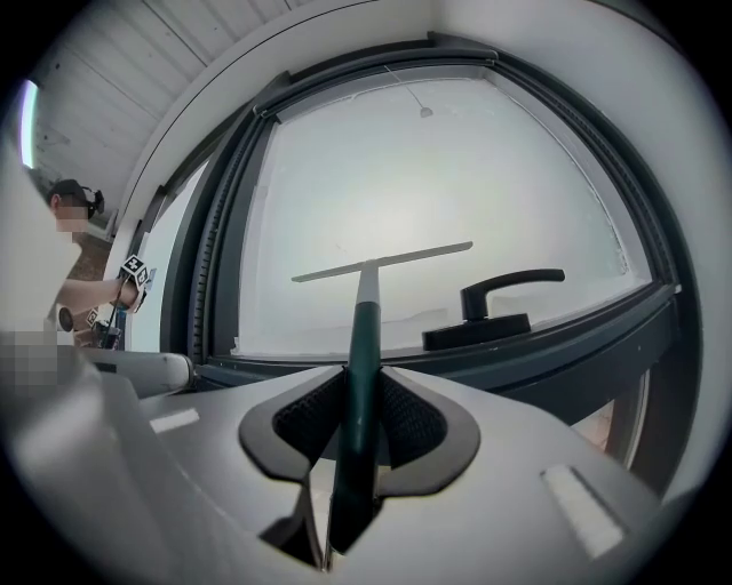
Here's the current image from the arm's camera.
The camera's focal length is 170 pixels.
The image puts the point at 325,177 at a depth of 306 mm.
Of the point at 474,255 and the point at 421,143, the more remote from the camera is the point at 421,143.
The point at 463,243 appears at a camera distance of 211 mm.
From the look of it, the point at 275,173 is 359 mm from the camera.
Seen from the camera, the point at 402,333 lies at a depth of 205 mm.
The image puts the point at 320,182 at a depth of 306 mm.
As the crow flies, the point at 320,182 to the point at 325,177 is 13 mm.
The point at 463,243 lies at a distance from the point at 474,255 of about 21 mm.
